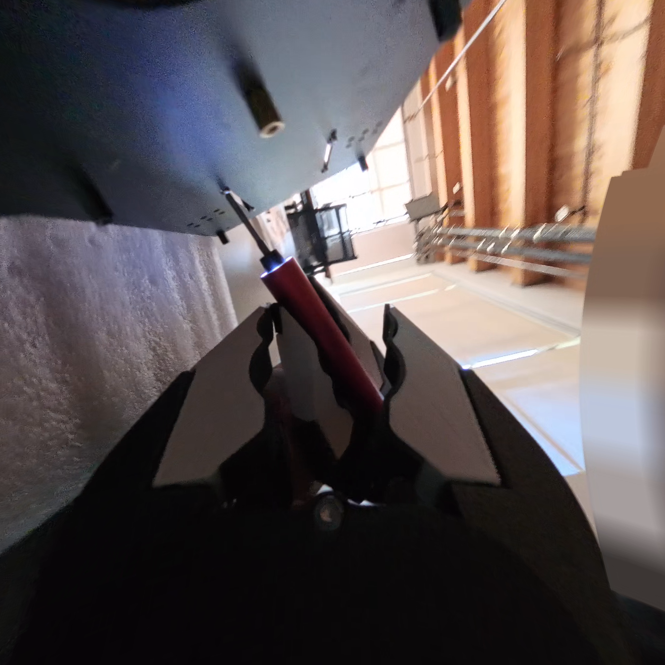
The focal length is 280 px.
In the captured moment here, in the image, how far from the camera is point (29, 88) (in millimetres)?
40

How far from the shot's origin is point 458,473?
6.2 cm

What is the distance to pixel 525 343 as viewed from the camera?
8.510ft

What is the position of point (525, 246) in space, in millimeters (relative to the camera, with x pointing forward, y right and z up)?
(3257, 2258, 1005)

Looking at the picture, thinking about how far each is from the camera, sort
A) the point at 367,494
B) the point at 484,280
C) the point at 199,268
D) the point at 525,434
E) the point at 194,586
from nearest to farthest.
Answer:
the point at 194,586
the point at 525,434
the point at 199,268
the point at 367,494
the point at 484,280

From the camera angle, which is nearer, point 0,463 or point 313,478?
point 0,463

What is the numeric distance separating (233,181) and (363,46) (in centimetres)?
6.8

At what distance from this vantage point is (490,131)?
13.454ft

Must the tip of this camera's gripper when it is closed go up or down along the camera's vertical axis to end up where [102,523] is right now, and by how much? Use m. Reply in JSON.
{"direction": "down", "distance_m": 0.051}

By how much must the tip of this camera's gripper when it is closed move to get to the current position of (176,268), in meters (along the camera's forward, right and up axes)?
(-0.010, -0.079, 0.018)

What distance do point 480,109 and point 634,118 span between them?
2560mm

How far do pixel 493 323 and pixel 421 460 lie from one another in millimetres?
3530

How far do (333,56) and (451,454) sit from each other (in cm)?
10.0

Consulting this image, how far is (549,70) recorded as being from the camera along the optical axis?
2.884 m

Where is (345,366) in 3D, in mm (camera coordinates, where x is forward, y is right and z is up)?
(156, 7, -19)

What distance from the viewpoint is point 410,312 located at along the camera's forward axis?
4146mm

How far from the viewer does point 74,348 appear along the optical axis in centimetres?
8.2

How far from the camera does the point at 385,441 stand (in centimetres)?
7.6

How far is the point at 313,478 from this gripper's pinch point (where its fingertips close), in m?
0.106

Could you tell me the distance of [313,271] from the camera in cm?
240.8

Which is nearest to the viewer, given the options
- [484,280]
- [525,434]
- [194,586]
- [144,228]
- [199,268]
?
[194,586]

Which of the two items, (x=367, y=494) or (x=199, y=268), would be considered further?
(x=367, y=494)

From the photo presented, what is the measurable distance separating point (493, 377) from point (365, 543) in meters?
2.640

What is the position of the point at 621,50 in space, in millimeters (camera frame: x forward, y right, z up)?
(2047, 2121, 2070)

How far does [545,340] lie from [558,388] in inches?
27.31

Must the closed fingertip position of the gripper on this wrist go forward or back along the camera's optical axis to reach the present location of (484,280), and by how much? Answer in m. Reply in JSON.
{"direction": "forward", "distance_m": 4.217}

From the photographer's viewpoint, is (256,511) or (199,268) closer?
(256,511)
